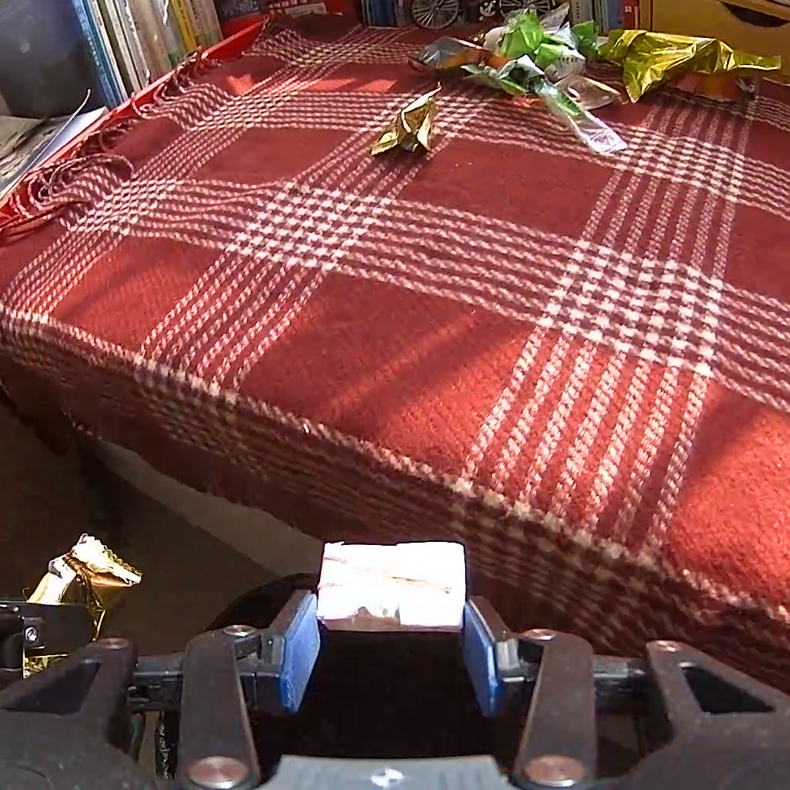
- the white packet @ 392,586 → the blanket @ 551,299 length: 19 cm
- distance camera to the white packet @ 392,586: 15 cm
- the white packet @ 392,586 len: 4 cm
